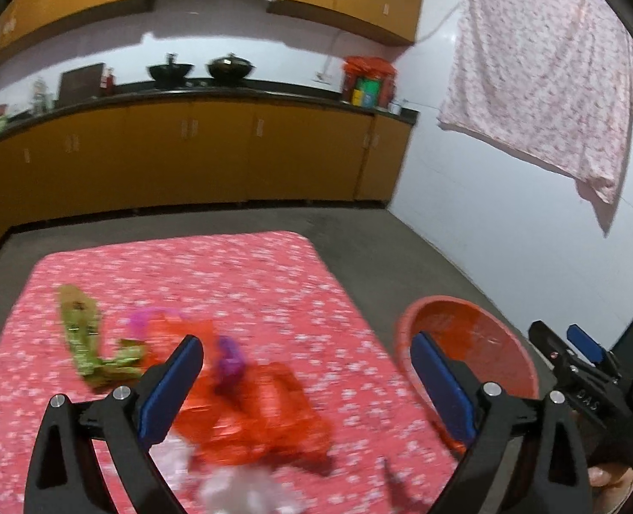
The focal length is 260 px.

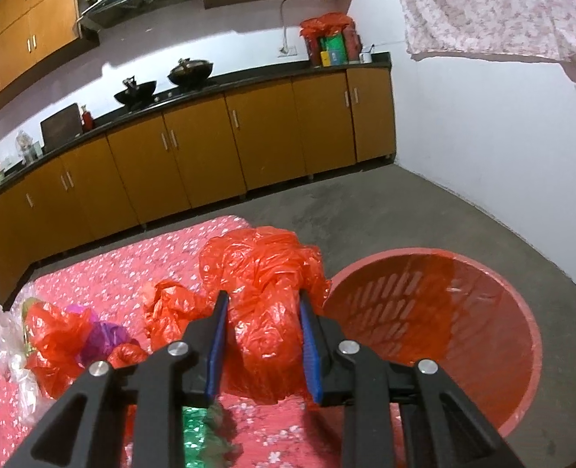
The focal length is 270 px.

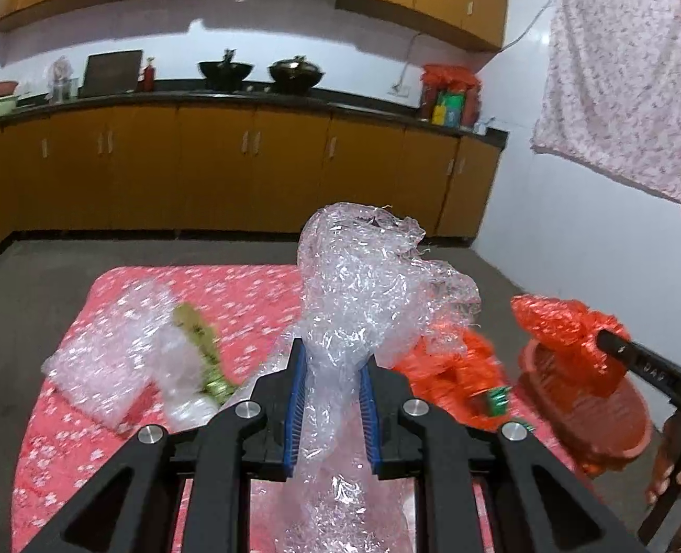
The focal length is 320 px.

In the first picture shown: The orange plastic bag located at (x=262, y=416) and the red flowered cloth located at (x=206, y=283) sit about 0.231 m from each other.
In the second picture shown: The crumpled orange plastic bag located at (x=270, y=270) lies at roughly 0.128 m from the camera.
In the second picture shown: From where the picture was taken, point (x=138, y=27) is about 1.319 m away.
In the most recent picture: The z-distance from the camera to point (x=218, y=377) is 0.262 m.
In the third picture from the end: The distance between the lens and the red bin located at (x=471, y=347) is 0.429 m.
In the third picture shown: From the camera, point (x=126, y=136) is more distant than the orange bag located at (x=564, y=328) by 0.944 m.
